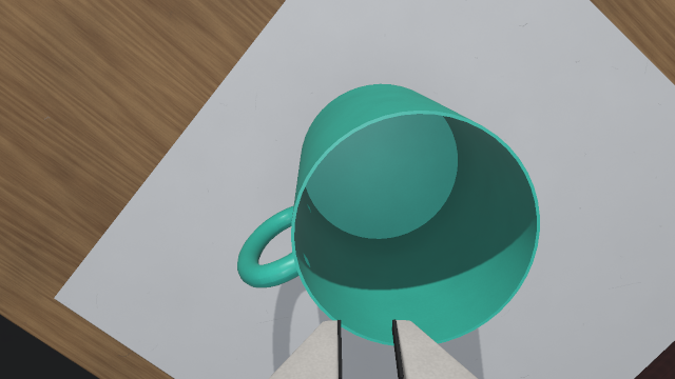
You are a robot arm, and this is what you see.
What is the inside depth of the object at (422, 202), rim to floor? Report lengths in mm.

~121 mm

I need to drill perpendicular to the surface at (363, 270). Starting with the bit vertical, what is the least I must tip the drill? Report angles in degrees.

~90 degrees

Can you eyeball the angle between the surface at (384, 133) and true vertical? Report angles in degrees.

~90 degrees

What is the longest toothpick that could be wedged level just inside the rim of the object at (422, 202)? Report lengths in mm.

~91 mm

